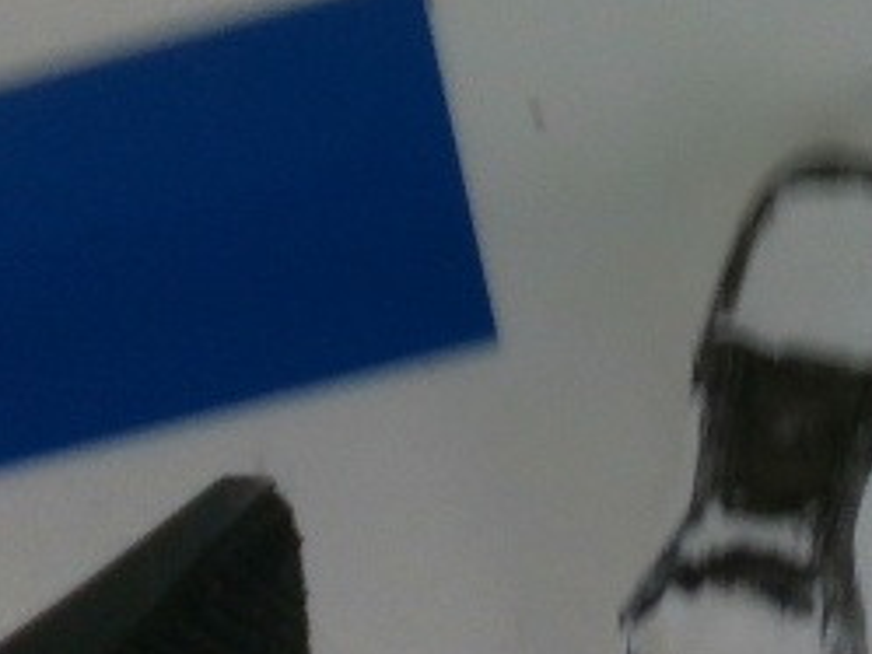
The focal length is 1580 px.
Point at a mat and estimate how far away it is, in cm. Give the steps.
Position in the image: (92, 246)
Endpoints: (43, 77), (136, 432)
Apparent span = √((136 - 43)² + (432 - 77)²) = 367 px
True span ≈ 9.4 cm
Distance from the camera = focal length · true span / apparent span = 1580 · 9.4 / 367 = 40.5 cm
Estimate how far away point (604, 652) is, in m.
0.351
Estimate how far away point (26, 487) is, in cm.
38.0
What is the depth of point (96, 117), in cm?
39.7
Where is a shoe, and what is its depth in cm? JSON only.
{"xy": [793, 487], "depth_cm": 29.3}
